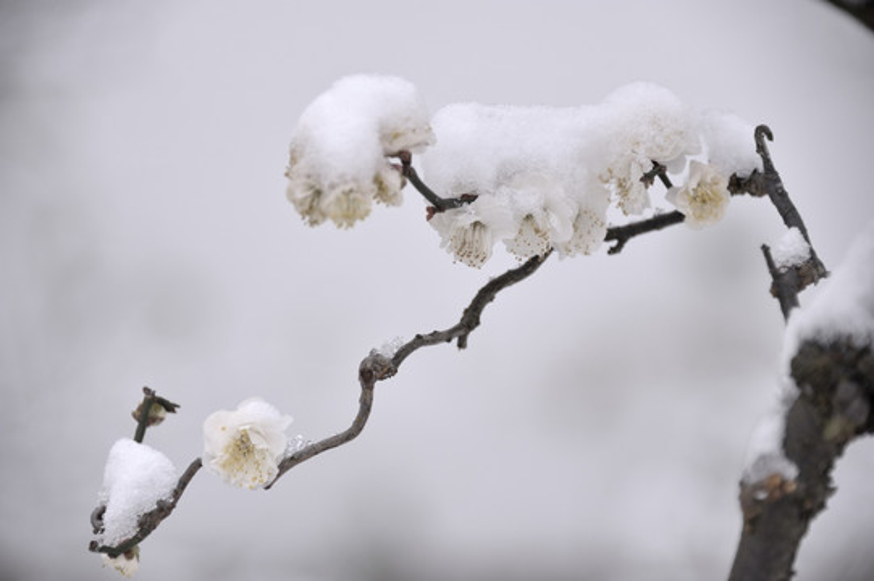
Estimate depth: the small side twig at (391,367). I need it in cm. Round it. 35
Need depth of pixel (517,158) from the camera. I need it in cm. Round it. 35
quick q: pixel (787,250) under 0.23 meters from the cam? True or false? false
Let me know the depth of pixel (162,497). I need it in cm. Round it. 35
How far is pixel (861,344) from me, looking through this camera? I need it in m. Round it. 0.27
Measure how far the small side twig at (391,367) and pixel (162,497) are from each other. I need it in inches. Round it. 3
